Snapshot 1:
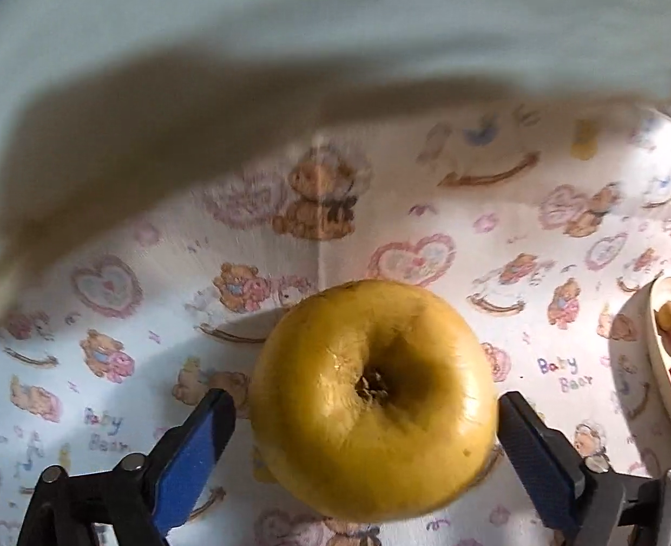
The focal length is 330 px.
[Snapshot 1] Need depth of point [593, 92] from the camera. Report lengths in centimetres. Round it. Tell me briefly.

The depth of point [593, 92] is 8 centimeters.

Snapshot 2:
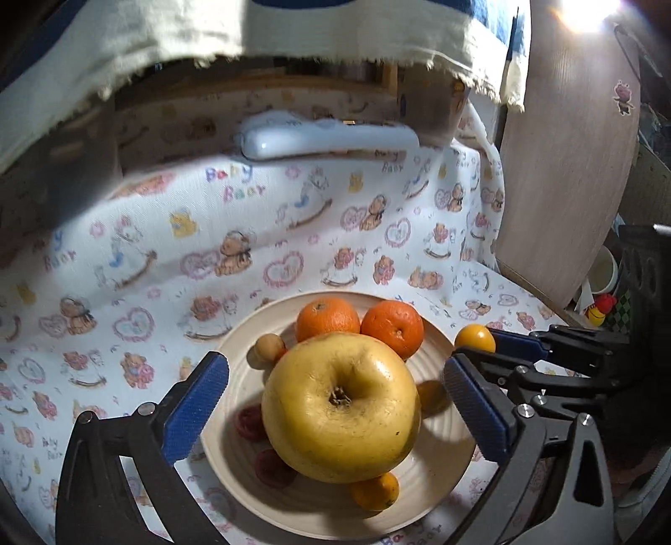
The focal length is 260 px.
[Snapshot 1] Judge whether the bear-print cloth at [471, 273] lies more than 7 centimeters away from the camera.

yes

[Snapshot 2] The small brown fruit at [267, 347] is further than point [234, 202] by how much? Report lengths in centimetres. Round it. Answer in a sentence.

Compared with point [234, 202], the small brown fruit at [267, 347] is farther from the lens by 4 centimeters.

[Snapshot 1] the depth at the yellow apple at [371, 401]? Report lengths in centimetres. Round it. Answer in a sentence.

From the lens, the yellow apple at [371, 401] is about 8 centimeters away.

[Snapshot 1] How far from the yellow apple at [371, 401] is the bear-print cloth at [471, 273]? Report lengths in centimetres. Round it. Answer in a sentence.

The direct distance between the bear-print cloth at [471, 273] and the yellow apple at [371, 401] works out to 9 centimeters.

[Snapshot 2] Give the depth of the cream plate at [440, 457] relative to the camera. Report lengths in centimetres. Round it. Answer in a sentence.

The camera is separated from the cream plate at [440, 457] by 13 centimeters.

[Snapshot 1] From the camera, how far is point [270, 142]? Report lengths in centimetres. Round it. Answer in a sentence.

From where the picture was taken, point [270, 142] is about 9 centimeters away.

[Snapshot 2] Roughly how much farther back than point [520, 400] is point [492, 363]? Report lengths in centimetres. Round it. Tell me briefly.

Depth-wise, point [492, 363] exceeds point [520, 400] by 3 centimeters.

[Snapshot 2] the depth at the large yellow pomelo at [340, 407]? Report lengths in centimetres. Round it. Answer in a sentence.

The large yellow pomelo at [340, 407] appears at a camera distance of 11 centimeters.

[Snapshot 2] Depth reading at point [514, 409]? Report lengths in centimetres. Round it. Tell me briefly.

Point [514, 409] appears at a camera distance of 6 centimeters.

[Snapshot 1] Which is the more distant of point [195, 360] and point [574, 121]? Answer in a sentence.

As for point [195, 360] and point [574, 121], the farther away is point [195, 360].

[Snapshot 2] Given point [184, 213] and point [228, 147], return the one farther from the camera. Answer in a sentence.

Ranking point [184, 213] and point [228, 147] by depth, the farther comes out as point [228, 147].

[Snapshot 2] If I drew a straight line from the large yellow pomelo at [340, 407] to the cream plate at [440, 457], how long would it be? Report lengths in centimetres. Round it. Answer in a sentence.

The direct distance between the large yellow pomelo at [340, 407] and the cream plate at [440, 457] works out to 10 centimeters.

